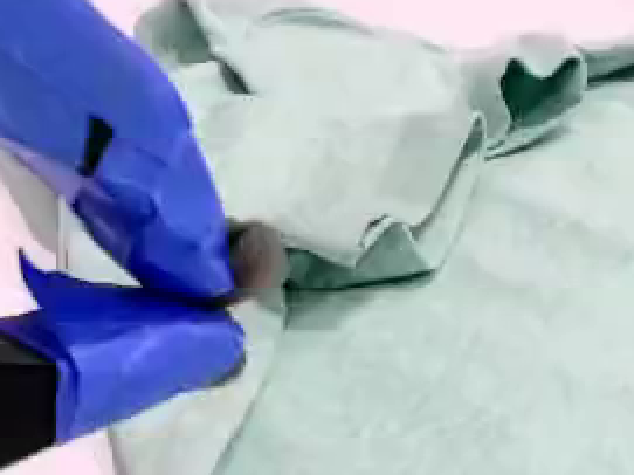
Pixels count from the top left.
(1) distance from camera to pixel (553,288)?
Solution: ~17.3 cm
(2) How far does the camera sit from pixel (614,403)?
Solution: ~14.5 cm
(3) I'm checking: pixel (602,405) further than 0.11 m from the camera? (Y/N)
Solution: Y
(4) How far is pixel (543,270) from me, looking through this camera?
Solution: ~17.9 cm
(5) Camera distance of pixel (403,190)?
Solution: ~19.1 cm
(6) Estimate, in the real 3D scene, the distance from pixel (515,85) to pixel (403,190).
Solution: ~5.7 cm
